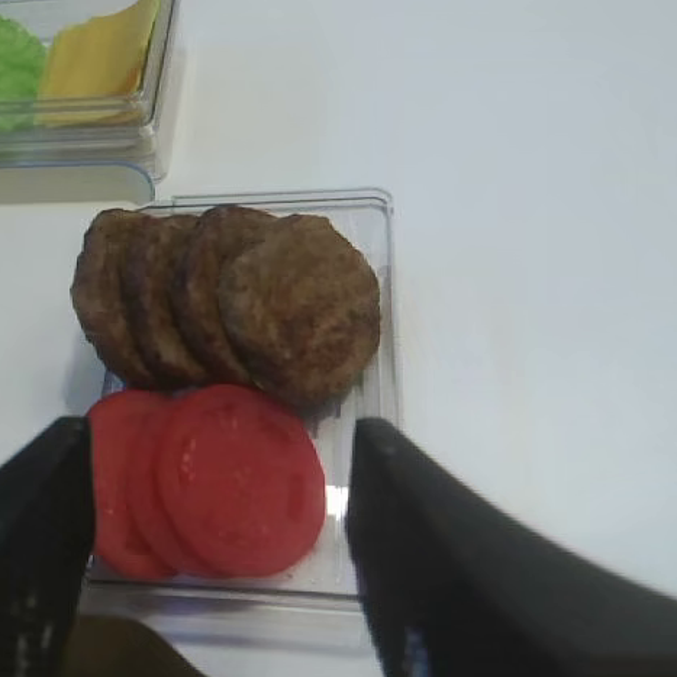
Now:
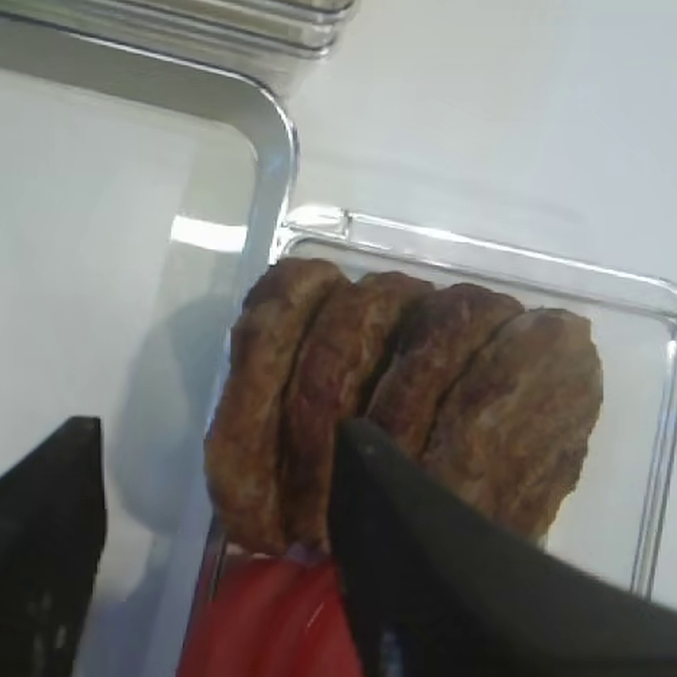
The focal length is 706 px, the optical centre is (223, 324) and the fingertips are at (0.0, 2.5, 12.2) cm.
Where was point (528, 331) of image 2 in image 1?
[276, 221]
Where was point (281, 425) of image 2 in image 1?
[120, 283]
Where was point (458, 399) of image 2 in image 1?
[230, 256]
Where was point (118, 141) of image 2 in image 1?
[59, 223]
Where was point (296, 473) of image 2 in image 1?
[131, 307]
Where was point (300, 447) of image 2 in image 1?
[133, 293]
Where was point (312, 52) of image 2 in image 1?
[143, 127]
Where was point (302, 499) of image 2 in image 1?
[136, 321]
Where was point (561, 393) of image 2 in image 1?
[326, 266]
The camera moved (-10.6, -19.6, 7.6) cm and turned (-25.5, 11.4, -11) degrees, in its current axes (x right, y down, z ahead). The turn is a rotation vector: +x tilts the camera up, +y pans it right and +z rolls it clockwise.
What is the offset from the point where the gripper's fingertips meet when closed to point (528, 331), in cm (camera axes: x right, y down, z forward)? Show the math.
In image 1: (276, 221)
Lens distortion: small
With the camera's turn undone = (276, 221) rotated by (25.5, -11.4, 11) degrees = (187, -147)
Disparity in y = -147 - 331 = -478 px
Pixels from centre = -147 - 324 = -471 px
Depth = (focal length × move down - pixels from centre × move ahead) / disparity = (706 × (-19.6) - (-471) × 7.6) / (-478) = (-13837.6 - (-3579.6)) / (-478) = -10258 / (-478) = 21.5 cm
Right of the camera = (x - centre x) × depth / focal length = (528 - 223) × 21.5 / 706 = 9.3 cm
Down from the camera = (y - centre y) × depth / focal length = (331 - 324) × 21.5 / 706 = 0.2 cm
Offset = (right, down, depth) - fingertips = (9.3, 0.2, 21.5) - (0.0, 2.5, 12.2) = (9.3, -2.3, 9.3) cm
Between the fingers? no
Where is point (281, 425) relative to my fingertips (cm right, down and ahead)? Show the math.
In image 1: (120, 283)
Lens distortion: small
With the camera's turn undone = (120, 283) rotated by (25.5, -11.4, 11) degrees = (-12, -116)
Disparity in y = -116 - 425 = -541 px
Pixels from centre = -116 - 324 = -440 px
Depth = (focal length × move down - pixels from centre × move ahead) / disparity = (706 × (-19.6) - (-440) × 7.6) / (-541) = (-13837.6 - (-3344)) / (-541) = -10493.6 / (-541) = 19.4 cm
Right of the camera = (x - centre x) × depth / focal length = (281 - 223) × 19.4 / 706 = 1.6 cm
Down from the camera = (y - centre y) × depth / focal length = (425 - 324) × 19.4 / 706 = 2.8 cm
Offset = (right, down, depth) - fingertips = (1.6, 2.8, 19.4) - (0.0, 2.5, 12.2) = (1.6, 0.3, 7.2) cm
Between the fingers? no
